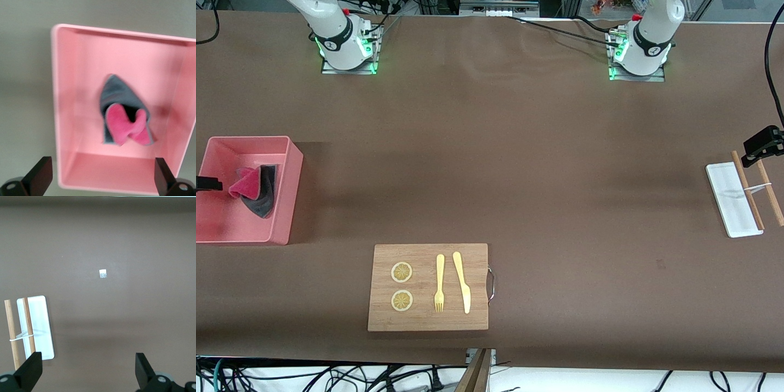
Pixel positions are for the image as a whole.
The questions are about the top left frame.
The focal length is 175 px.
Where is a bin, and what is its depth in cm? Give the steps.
Location: (63, 101)
Edges: (54, 105), (195, 120)
Span in the image = sqrt((195 - 54)^2 + (120 - 105)^2) = 142 px
Real span ≈ 24.1 cm
Distance from the camera = focal length * real span / span in the image = 175 * 24.1 / 142 = 29.7 cm
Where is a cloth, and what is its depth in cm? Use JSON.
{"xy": [124, 120], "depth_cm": 33.0}
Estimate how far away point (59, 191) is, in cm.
51.6
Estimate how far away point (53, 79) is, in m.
0.377
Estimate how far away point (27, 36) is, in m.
0.342
